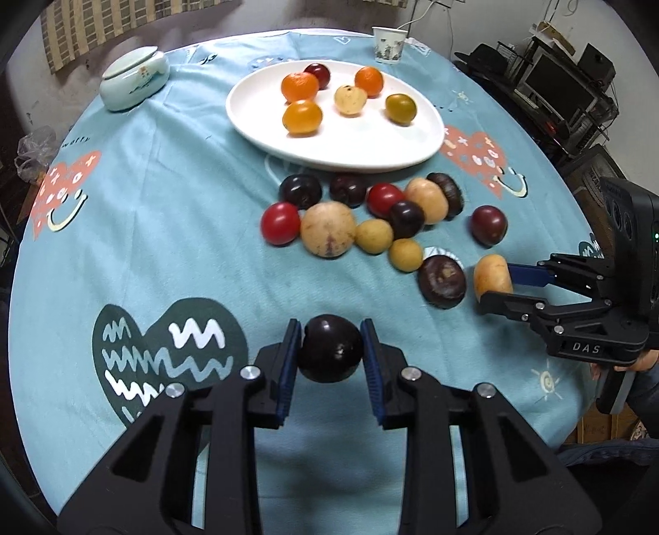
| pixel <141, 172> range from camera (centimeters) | 20.5 |
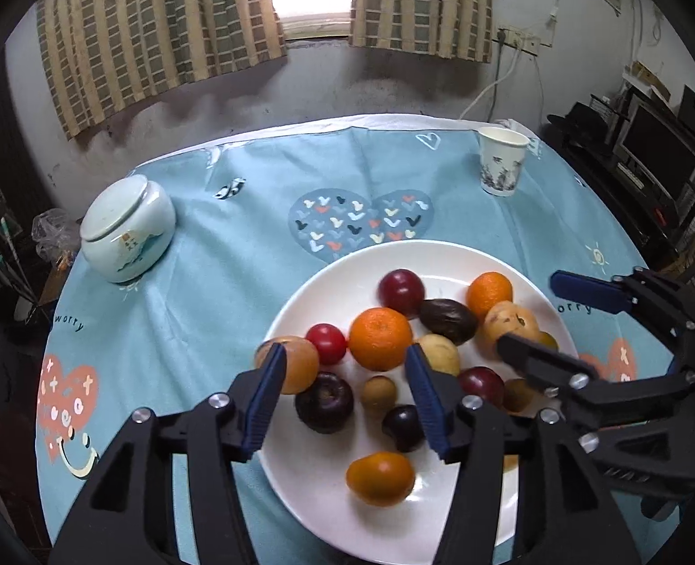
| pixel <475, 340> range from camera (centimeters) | 20.9 |
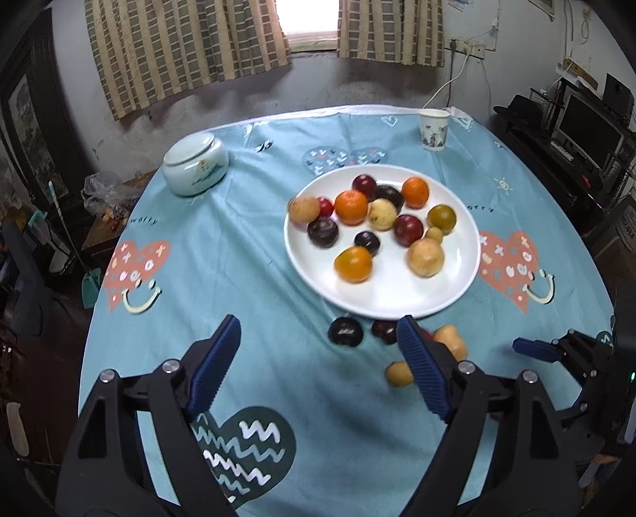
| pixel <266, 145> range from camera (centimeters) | 48.4 |
